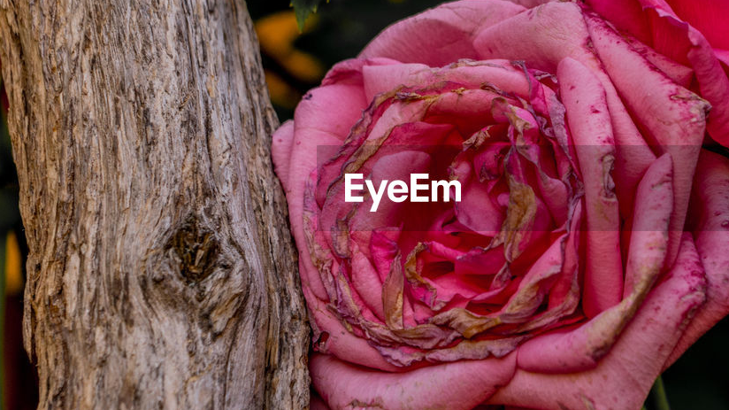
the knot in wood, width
1.3 centimetres
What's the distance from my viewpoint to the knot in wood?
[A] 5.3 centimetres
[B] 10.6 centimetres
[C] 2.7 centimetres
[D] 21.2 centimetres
D
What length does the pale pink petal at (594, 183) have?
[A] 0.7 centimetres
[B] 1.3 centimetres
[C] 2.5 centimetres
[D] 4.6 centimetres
D
